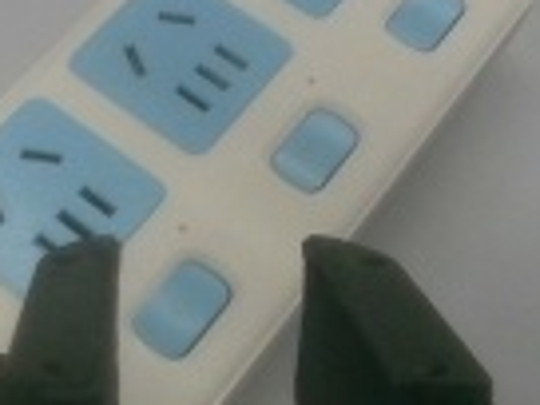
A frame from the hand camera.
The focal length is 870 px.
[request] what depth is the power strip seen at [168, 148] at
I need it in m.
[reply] ~0.166m.
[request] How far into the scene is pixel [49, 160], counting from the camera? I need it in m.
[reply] ~0.160m.
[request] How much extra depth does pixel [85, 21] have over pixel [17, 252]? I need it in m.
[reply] ~0.025m.
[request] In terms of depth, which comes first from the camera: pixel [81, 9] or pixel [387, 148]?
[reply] Pixel [387, 148].
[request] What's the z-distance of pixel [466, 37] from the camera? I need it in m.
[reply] ~0.190m.
